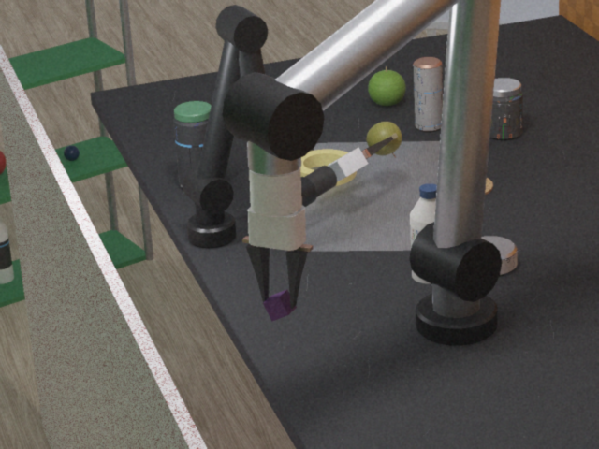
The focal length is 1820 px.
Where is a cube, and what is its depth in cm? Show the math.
Position in the image: (279, 305)
Opposite edges: (267, 311), (289, 300)
Size in pixels = √((289 − 267)² + (311 − 300)²) = 25 px
Actual size ≈ 3.5 cm
Depth = focal length × actual size / size in pixels = 1820 × 3.5 / 25 = 254.8 cm
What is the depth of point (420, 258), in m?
2.698
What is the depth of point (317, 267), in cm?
295.5
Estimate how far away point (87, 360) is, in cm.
305.6
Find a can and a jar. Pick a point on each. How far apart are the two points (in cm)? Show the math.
Can: at (428, 94), depth ≈ 339.3 cm
Jar: at (506, 109), depth ≈ 334.3 cm
Difference in the image plane ≈ 14.4 cm
Depth difference = 339.3 − 334.3 = 5.0 cm
Distance = √(difference in the image plane² + depth difference²) = √(14.4² + 5.0²) = 15.2 cm
